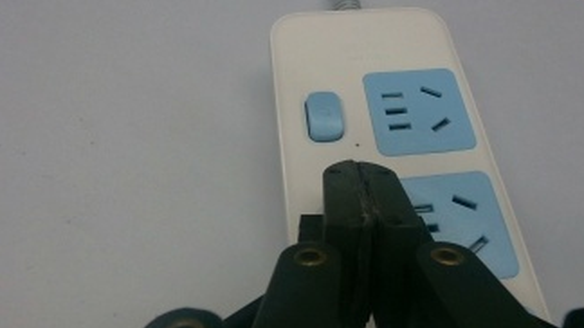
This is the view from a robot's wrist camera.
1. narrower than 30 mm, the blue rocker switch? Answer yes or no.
Yes.
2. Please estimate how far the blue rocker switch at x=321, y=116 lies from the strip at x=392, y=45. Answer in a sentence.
That's roughly 44 mm.
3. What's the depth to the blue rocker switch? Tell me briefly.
Maybe 130 mm.
